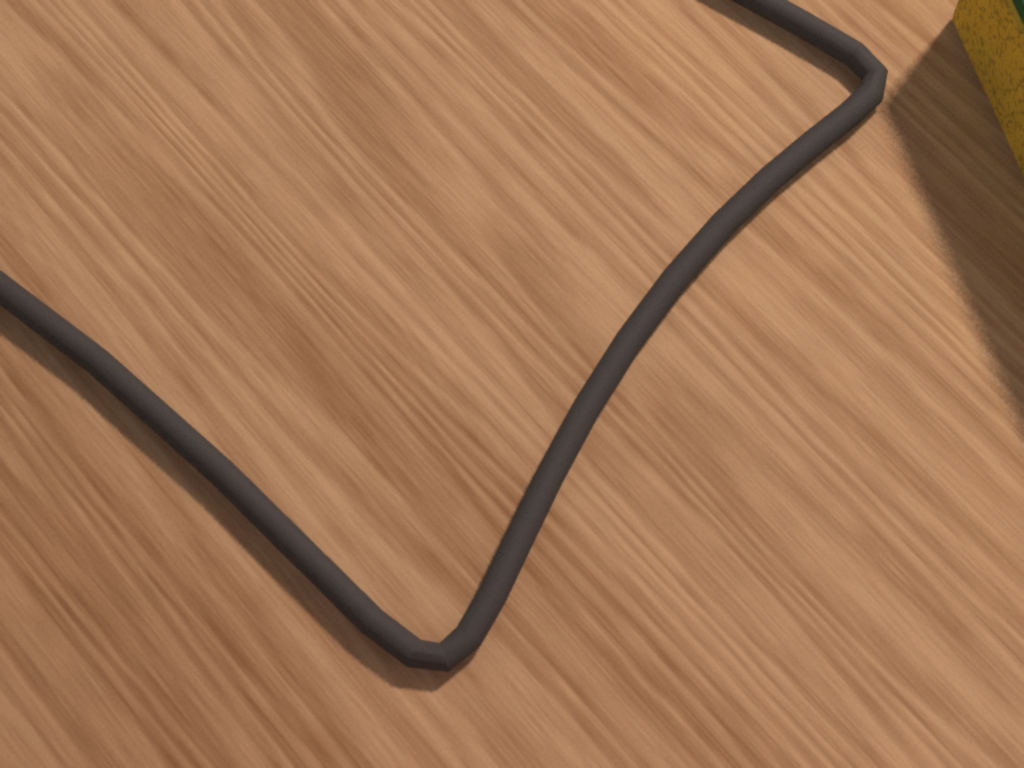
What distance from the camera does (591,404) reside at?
41.1cm

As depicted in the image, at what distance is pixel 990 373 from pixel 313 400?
14.7 cm

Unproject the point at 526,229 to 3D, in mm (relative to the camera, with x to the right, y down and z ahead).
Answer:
(3, -35, 435)

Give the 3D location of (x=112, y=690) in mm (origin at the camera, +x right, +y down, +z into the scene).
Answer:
(-80, 62, 391)

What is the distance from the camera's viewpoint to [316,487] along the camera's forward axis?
41.0 centimetres

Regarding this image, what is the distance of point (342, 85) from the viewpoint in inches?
17.73

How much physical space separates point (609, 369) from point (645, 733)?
0.078 m

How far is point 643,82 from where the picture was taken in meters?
0.452

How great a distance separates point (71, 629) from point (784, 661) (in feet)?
0.477

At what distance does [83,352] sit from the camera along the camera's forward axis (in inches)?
16.35

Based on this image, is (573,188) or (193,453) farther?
(573,188)

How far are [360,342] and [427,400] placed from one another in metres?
0.020

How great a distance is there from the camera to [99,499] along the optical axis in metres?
0.408

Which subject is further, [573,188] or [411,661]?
[573,188]

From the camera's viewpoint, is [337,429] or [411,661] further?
[337,429]

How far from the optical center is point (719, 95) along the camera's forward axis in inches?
17.73

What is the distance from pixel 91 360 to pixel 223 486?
41mm

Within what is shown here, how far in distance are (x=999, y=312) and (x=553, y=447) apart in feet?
0.344

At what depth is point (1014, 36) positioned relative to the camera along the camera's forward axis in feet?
1.397

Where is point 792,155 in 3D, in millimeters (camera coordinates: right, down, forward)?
(63, -51, 437)

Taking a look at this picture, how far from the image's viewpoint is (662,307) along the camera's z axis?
0.422 m
